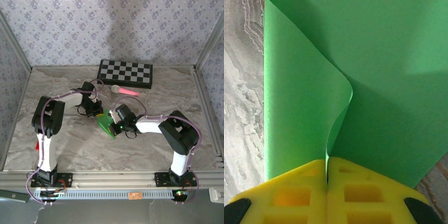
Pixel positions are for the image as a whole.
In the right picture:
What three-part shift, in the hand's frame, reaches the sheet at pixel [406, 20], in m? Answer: 0.029 meters right; 0.052 meters up; 0.023 meters forward.
